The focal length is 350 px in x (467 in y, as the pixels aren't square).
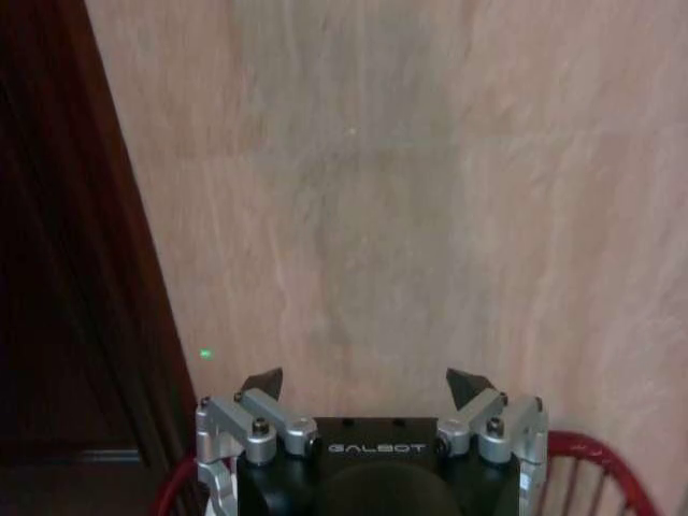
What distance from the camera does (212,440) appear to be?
0.15m

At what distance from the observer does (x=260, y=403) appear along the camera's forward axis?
0.15m

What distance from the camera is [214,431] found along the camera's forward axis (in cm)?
14.8

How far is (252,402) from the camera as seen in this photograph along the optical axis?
148 millimetres
